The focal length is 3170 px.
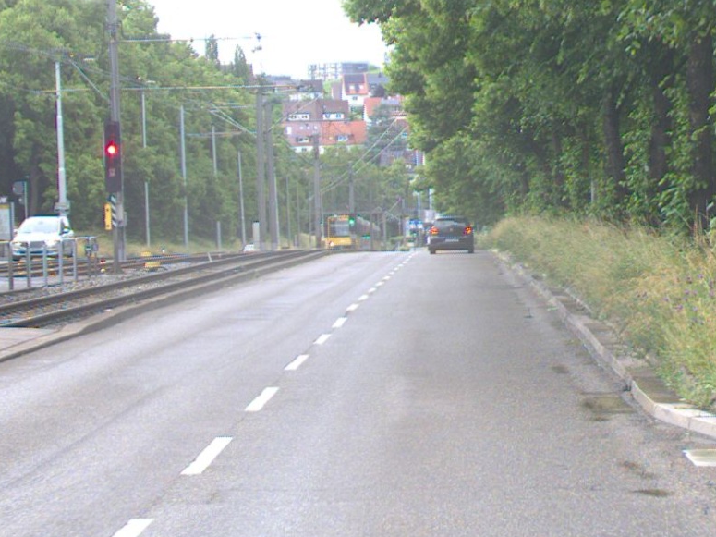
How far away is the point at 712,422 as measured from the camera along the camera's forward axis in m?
22.5

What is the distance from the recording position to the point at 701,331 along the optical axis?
27740mm

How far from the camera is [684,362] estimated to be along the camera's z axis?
91.0ft

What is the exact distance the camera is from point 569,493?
1810cm

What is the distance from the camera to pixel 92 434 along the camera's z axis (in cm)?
2227

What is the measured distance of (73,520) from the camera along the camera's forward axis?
16295 mm

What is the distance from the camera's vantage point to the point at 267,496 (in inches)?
699

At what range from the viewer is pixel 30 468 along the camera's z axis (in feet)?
64.9
